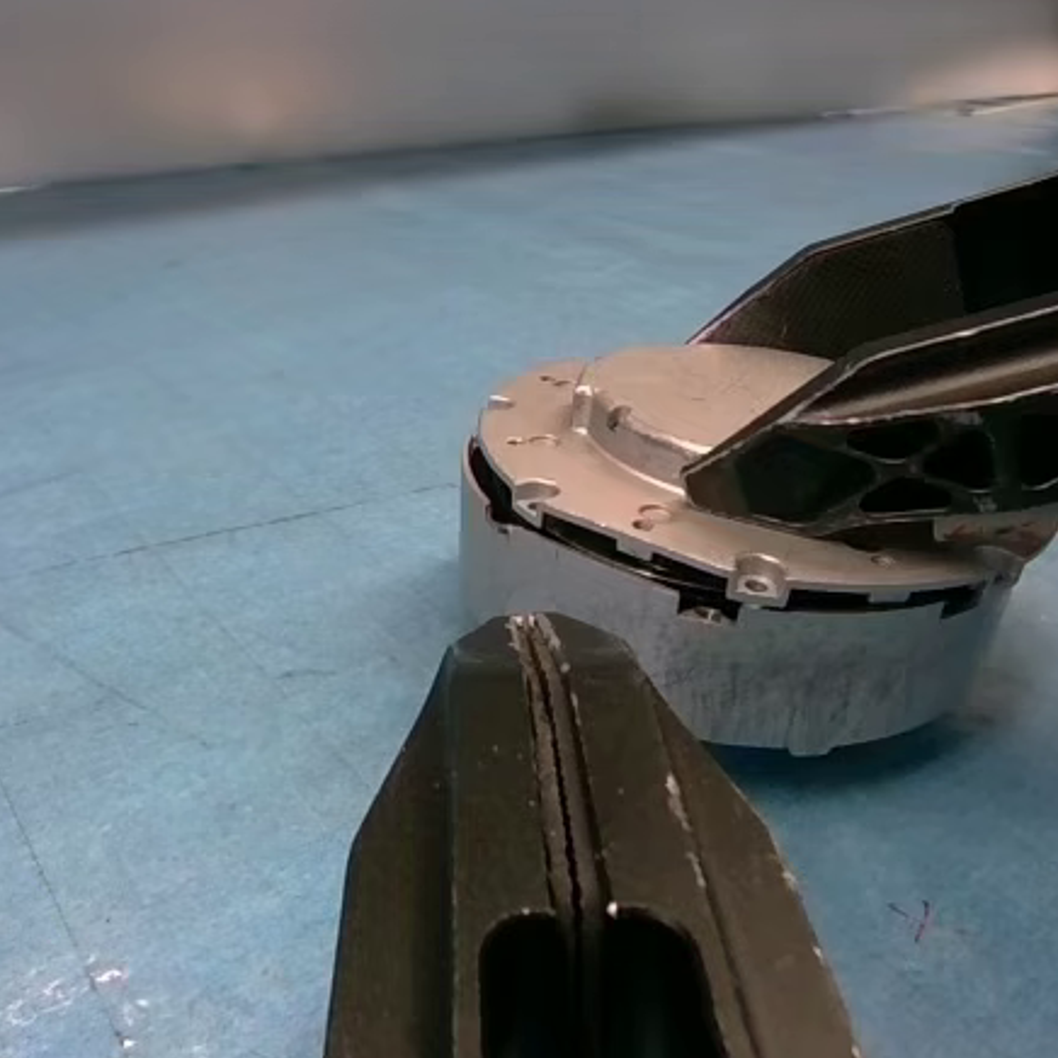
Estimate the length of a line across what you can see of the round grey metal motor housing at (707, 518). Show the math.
Actual size ≈ 8.3 cm
Opposite edges: (488, 402), (976, 662)
Apparent size = √((976 - 488)² + (662 - 402)²) = 553 px
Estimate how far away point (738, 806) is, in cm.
6.9
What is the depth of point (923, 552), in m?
0.12
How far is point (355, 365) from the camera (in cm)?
29.1
